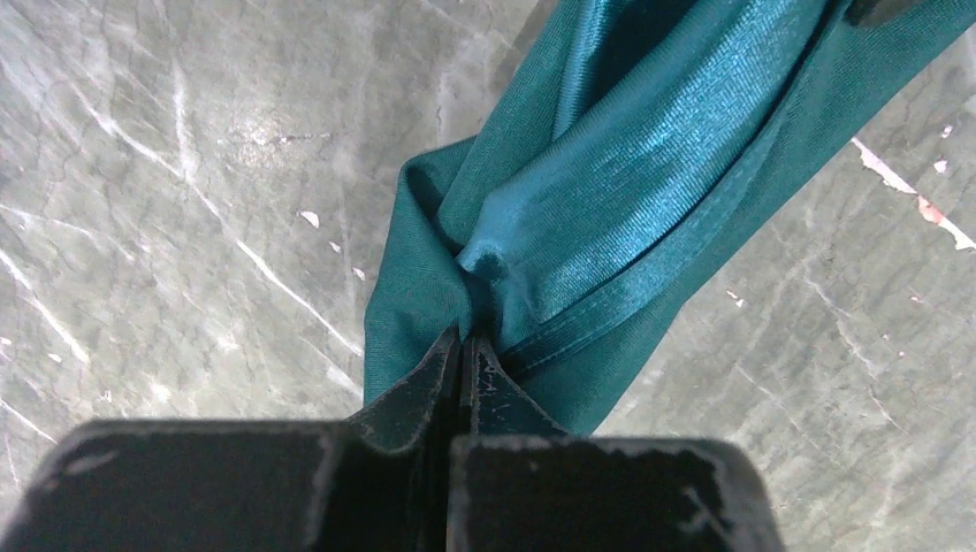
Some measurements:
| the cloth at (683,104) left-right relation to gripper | Right. |
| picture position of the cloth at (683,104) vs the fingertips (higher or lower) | Higher. |
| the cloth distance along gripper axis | 0.01 m. |
